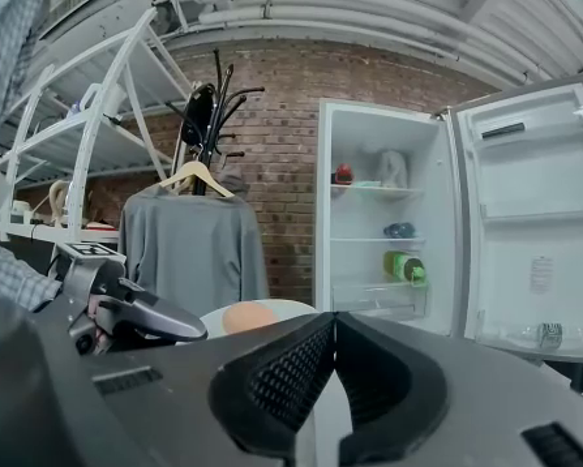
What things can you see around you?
I can see an open fridge with a few items in it, a grey top on a hanger, a black coat stand, white shelving, a round white surface with a tan object on it, and a brick wall.
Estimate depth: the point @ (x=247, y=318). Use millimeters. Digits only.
200
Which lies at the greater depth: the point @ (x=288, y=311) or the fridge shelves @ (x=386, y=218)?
fridge shelves
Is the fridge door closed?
No, it's open.
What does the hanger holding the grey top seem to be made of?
The hanger looks like it's made of light-coloured wood.
